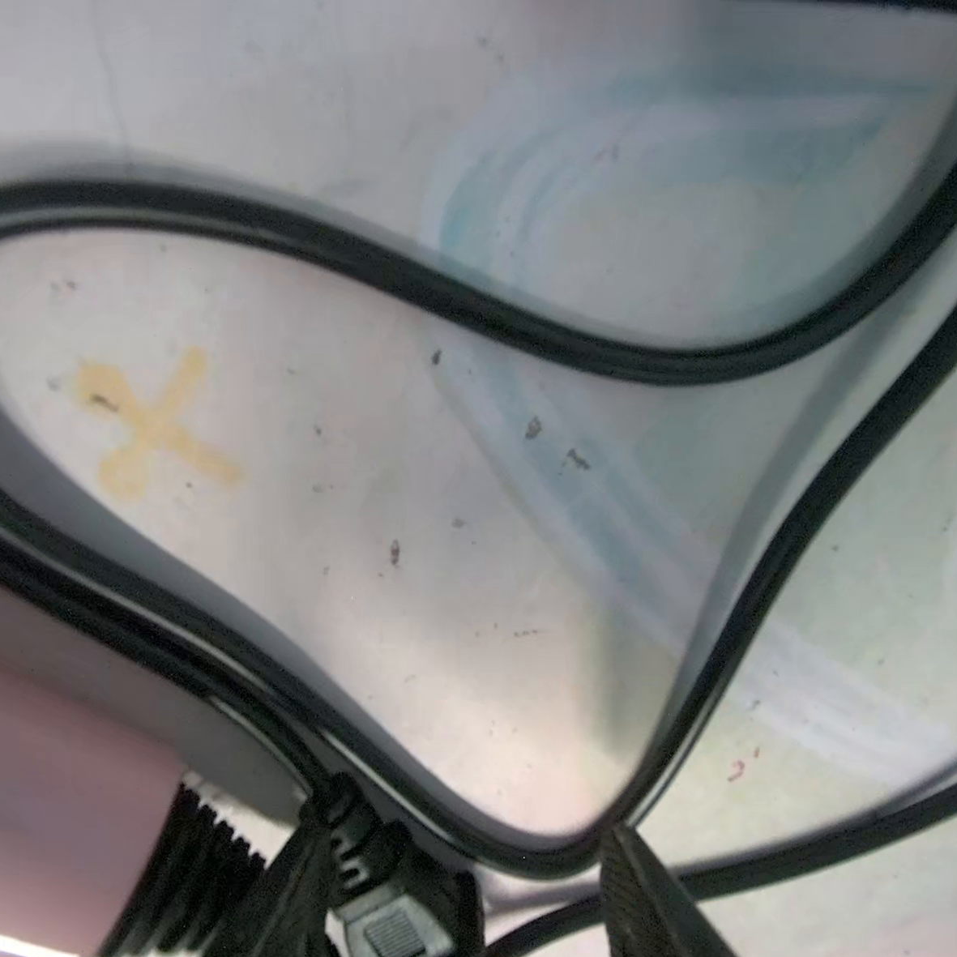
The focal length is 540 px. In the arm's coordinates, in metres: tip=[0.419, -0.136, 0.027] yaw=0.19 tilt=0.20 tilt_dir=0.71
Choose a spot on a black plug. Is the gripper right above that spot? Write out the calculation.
Black plug: at (381, 911)
Where the gripper would land: (458, 773)
Offset right in the image ≈ -0.016 m
Offset up in the image ≈ -0.013 m
Image right, in the arm's axes = (cos(yaw), sin(yaw)) = (cos(0.19), sin(0.19)) = (0.982, 0.189)
Image up, in the arm's axes = (-sin(yaw), cos(yaw)) = (-0.189, 0.982)
Move = offset right * image right + offset up * image up = -0.016 * (0.982, 0.189) + (-0.013) * (-0.189, 0.982) = (-0.013, -0.016) m
New position = tip + move = (0.419, -0.136) + (-0.013, -0.016) = (0.406, -0.152) m
Length of the move = sqrt((-0.013)^2 + (-0.016)^2) = 0.021 m
Lined up (within 0.02 m)? 0.021 >= 0.02, so no
